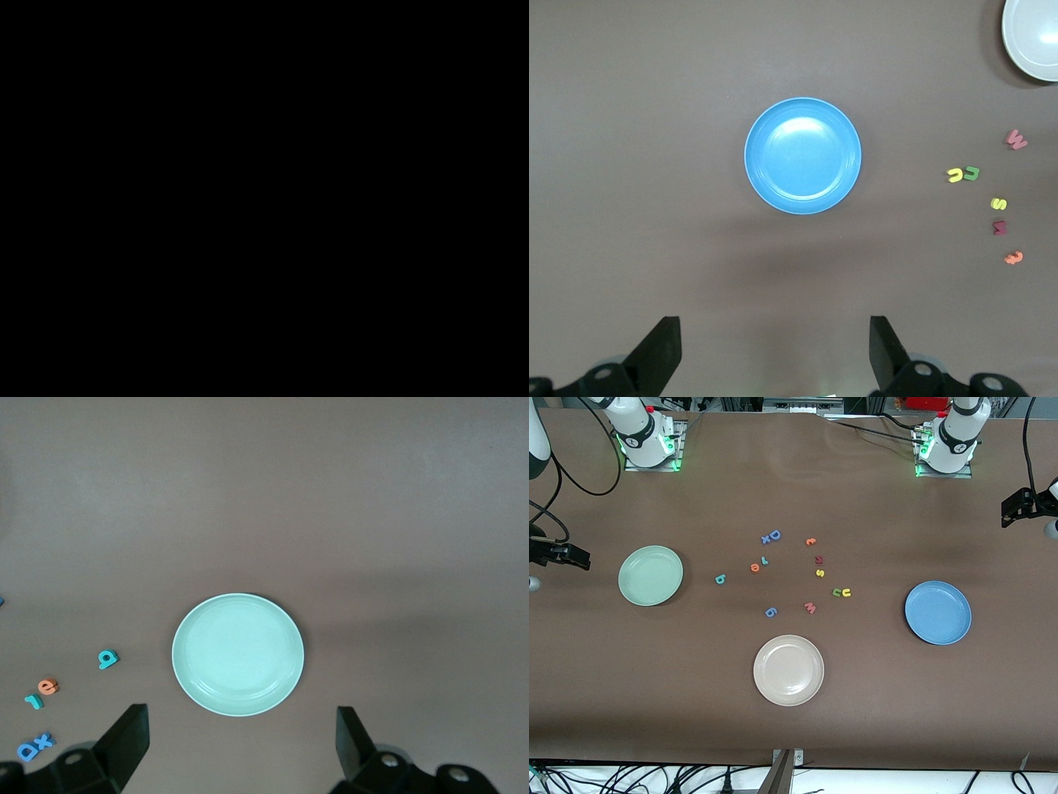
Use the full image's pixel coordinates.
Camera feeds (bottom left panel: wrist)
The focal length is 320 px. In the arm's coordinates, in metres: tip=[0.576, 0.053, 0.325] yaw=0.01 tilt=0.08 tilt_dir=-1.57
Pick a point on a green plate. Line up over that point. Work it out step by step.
Green plate: pixel (239, 655)
Going straight down, the gripper lands at: (256, 597)
Error right in the image ≈ -0.029 m
Error up in the image ≈ -0.095 m
Image right, in the arm's axes = (cos(yaw), sin(yaw)) = (cos(0.01), sin(0.01)) = (1.000, 0.010)
Image up, in the arm's axes = (-sin(yaw), cos(yaw)) = (-0.010, 1.000)
Move = error right * image right + error up * image up = -0.029 * (1.000, 0.010) + (-0.095) * (-0.010, 1.000) = (-0.028, -0.095) m
New position = tip + move = (0.576, 0.053) + (-0.028, -0.095) = (0.548, -0.042) m
Distance to move = sqrt((-0.028)^2 + (-0.095)^2) = 0.099 m
Lined up to begin with (within 0.02 m)? 0.099 >= 0.02, so no
